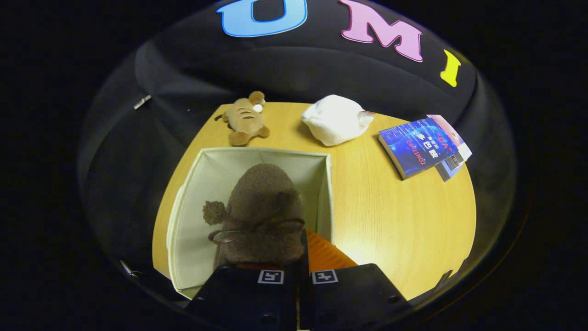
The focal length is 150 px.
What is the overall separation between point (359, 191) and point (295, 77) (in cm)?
51.3

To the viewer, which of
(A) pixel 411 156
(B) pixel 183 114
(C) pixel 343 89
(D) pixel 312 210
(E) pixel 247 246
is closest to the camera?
(E) pixel 247 246

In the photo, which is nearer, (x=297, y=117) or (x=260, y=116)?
(x=260, y=116)

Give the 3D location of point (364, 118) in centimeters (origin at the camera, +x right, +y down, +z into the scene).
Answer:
(16.1, -14.8, 32.3)

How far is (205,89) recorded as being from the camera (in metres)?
0.516

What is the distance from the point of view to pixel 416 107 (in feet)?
1.636

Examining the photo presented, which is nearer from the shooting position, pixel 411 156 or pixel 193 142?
pixel 411 156

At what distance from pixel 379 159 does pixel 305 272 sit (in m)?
0.405

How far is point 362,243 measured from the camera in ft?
0.891

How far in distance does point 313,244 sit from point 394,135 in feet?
1.417

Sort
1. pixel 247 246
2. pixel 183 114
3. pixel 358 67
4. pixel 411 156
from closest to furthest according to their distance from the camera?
pixel 247 246
pixel 411 156
pixel 358 67
pixel 183 114

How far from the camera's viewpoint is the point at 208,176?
0.206 m

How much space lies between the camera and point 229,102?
617mm

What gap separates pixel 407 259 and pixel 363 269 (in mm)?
339

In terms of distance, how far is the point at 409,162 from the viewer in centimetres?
32.8

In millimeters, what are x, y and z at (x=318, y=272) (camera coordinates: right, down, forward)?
(11, 64, 65)

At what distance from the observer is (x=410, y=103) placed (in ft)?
1.609

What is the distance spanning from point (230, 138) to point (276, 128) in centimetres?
15.6

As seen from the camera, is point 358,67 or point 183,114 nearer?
point 358,67

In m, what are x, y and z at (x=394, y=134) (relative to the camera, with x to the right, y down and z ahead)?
(0.295, -0.131, 0.380)

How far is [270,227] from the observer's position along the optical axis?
11.3 cm

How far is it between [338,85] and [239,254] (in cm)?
64.2

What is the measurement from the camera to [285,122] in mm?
481
